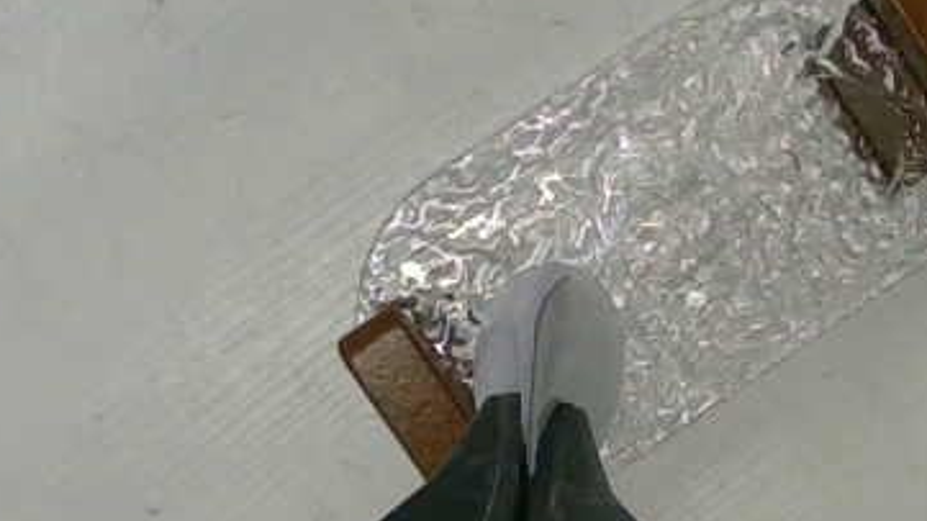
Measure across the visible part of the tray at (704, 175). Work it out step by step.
True size ~ 11.8 cm
Opposite edges: (646, 35), (835, 322)
Size in pixels = sqrt((835 - 646)**2 + (322 - 35)**2) = 344 px
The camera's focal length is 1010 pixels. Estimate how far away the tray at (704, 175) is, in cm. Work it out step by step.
Distance from the camera = focal length * true size / size in pixels = 1010 * 11.8 / 344 = 34.6 cm
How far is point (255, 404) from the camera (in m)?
0.338
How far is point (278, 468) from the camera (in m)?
0.338
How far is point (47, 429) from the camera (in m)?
0.334
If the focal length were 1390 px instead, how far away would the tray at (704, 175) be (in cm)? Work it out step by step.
Distance from the camera = focal length * true size / size in pixels = 1390 * 11.8 / 344 = 47.7 cm
